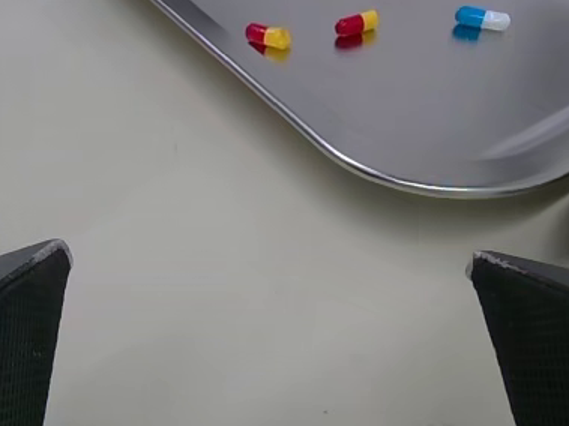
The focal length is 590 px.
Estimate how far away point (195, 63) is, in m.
0.24
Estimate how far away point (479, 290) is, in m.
0.10
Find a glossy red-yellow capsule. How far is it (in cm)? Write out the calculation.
Location: (362, 23)
Edges: (335, 31), (377, 18)
Size in pixels = √((377 − 335)² + (31 − 18)²) = 44 px
Real size ≈ 1.8 cm
Distance = focal length × real size ÷ size in pixels = 590 × 1.8 ÷ 44 = 24.1 cm
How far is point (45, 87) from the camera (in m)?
0.24
